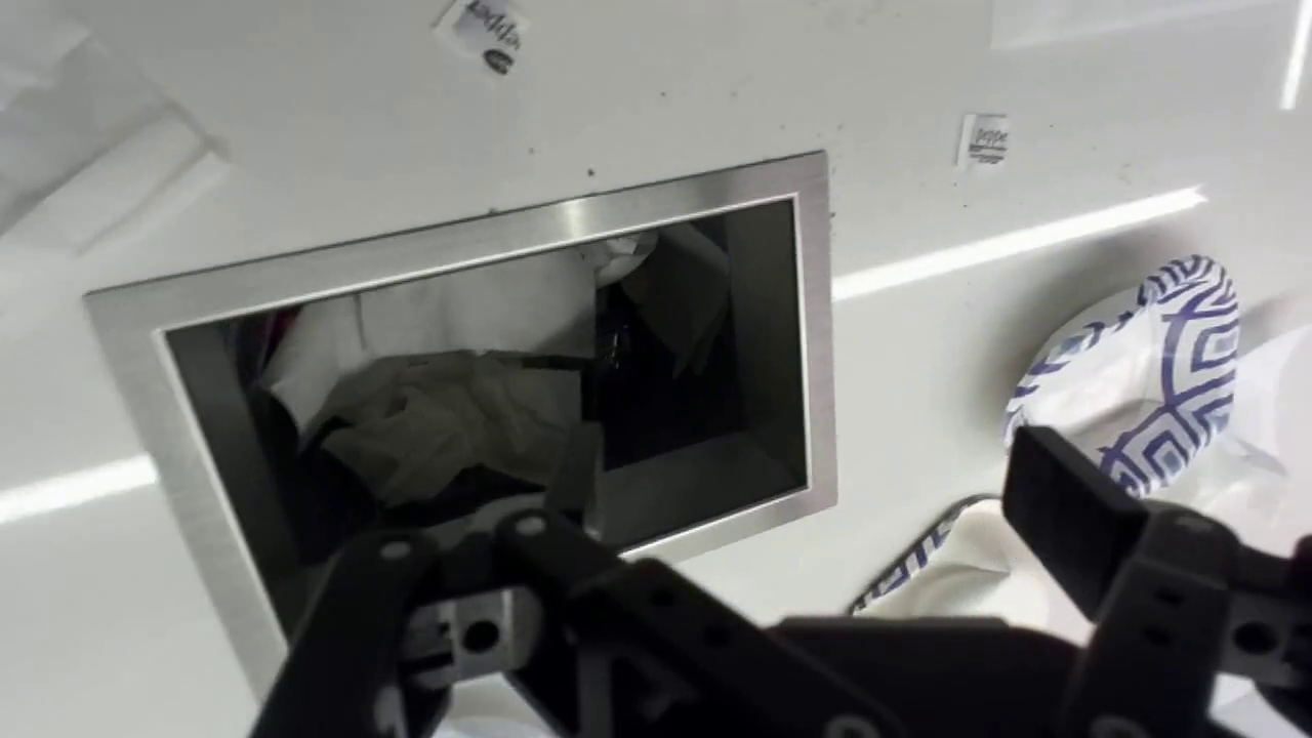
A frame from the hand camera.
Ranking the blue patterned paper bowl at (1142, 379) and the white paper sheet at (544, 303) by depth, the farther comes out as the white paper sheet.
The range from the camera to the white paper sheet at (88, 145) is 23.6 cm.
